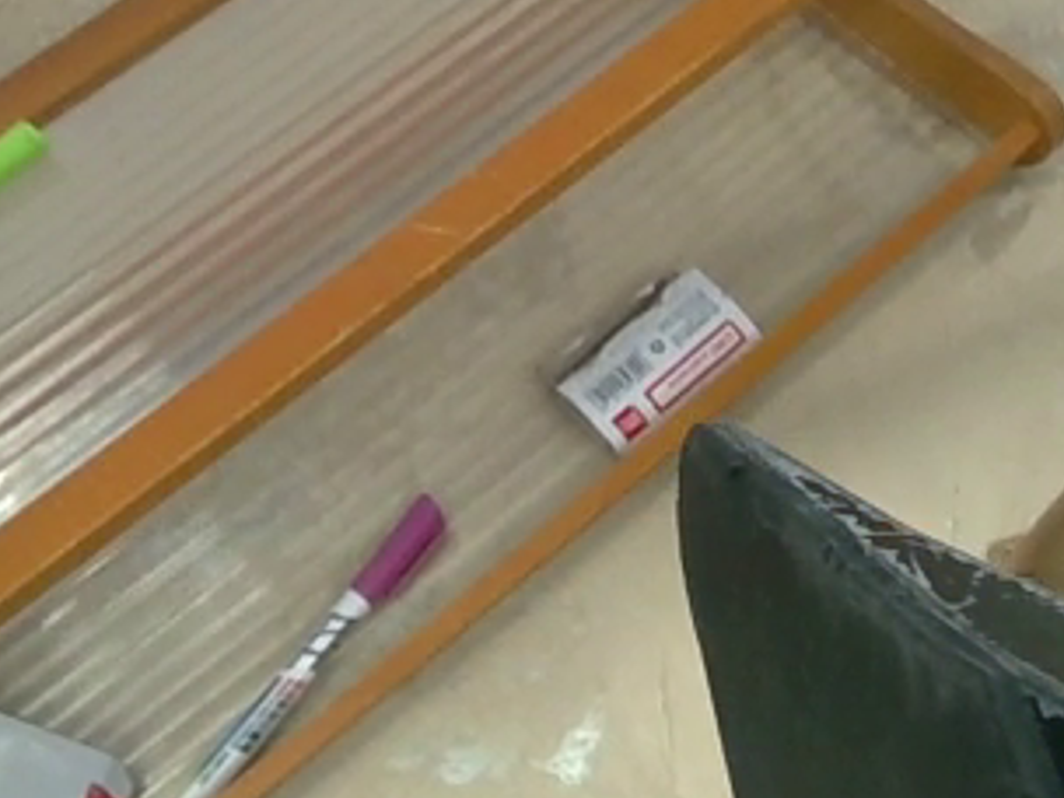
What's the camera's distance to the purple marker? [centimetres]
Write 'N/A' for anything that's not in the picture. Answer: I'd estimate 45.3 centimeters.
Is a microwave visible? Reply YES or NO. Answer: NO.
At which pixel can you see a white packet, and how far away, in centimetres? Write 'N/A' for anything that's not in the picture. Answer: (659, 358), 48.0 centimeters
